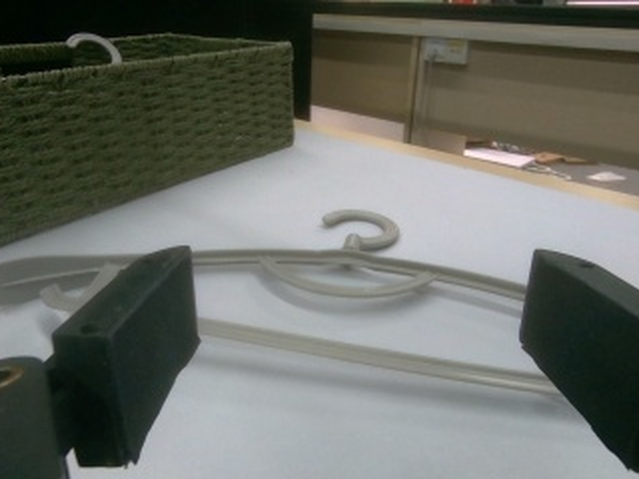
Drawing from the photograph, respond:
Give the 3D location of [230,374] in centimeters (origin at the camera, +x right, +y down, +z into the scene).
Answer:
(-4.5, 6.9, 22.0)

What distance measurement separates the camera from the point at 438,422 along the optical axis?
19.4cm

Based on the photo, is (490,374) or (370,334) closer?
(490,374)

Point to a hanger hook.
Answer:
(94, 40)

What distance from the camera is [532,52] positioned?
102.1 cm

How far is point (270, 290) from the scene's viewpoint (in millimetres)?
280

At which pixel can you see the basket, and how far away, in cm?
[94, 110], 34.7 cm

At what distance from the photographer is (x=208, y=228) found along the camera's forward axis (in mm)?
353

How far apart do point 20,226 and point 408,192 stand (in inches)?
12.76

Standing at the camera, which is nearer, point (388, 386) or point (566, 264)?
point (566, 264)

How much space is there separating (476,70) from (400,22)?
0.248 m

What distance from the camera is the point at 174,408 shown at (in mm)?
202

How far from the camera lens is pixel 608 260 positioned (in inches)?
11.85

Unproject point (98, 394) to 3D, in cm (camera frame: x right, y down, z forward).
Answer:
(-3.3, 2.3, 6.4)

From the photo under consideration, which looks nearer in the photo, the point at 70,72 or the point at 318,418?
the point at 318,418

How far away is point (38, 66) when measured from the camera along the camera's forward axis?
50.1cm

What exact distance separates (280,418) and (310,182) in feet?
0.890

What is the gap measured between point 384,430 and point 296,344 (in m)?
0.063

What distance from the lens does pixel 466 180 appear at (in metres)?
0.426
